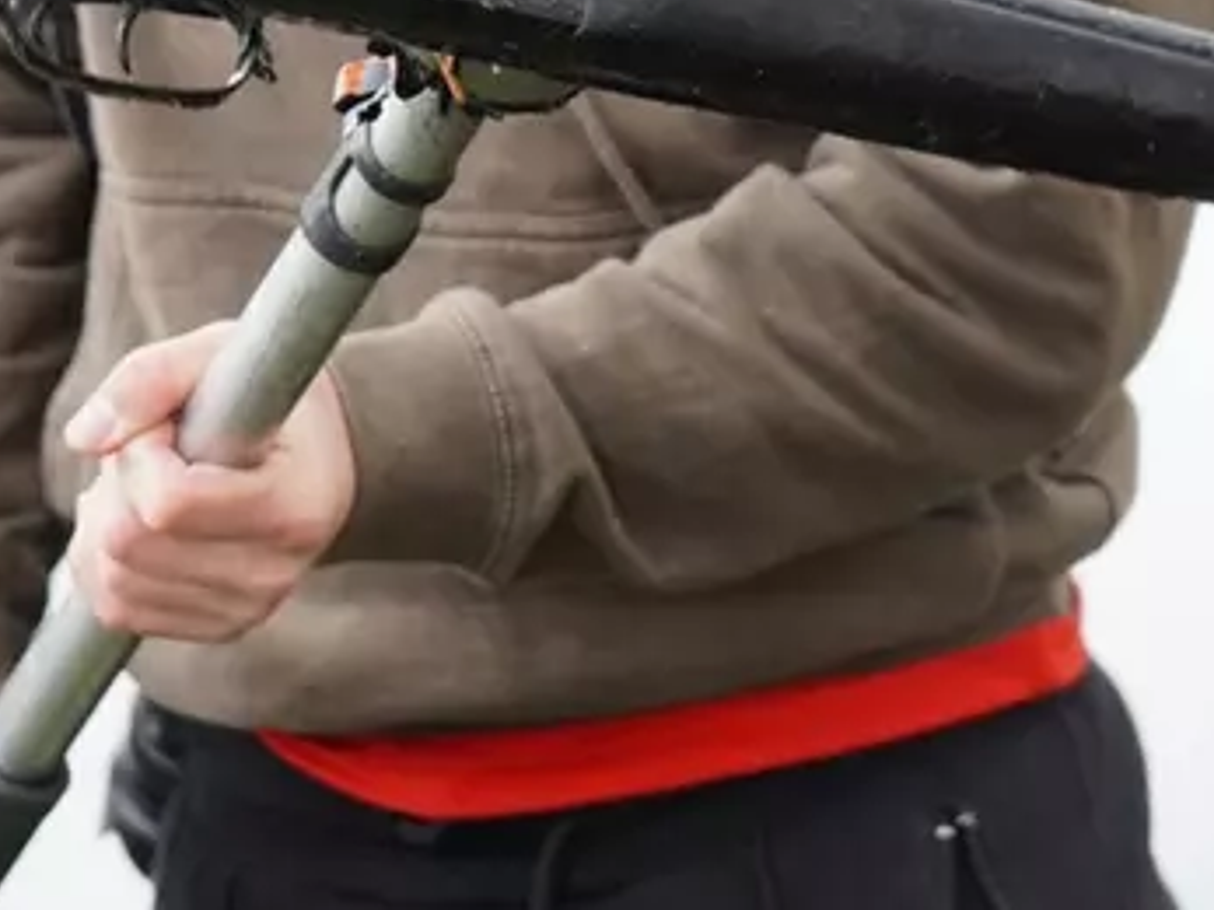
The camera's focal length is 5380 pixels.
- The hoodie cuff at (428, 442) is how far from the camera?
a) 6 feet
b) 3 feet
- a)
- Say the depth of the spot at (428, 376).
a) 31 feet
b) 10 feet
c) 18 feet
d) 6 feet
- d)
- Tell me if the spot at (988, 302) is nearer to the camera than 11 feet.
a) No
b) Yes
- b)
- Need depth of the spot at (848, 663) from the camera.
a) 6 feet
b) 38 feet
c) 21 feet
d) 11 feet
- a)
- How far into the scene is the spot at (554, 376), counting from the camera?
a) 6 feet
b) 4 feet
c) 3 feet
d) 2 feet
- a)
